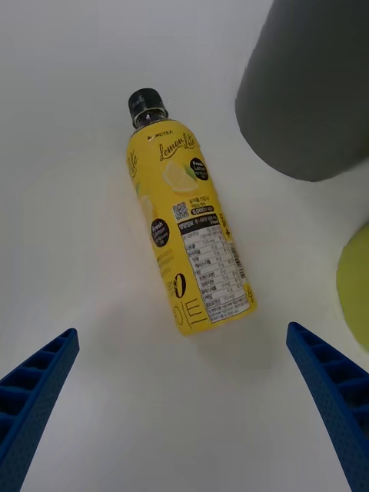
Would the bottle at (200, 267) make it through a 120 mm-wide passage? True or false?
true

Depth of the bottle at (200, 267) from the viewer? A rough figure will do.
210 mm

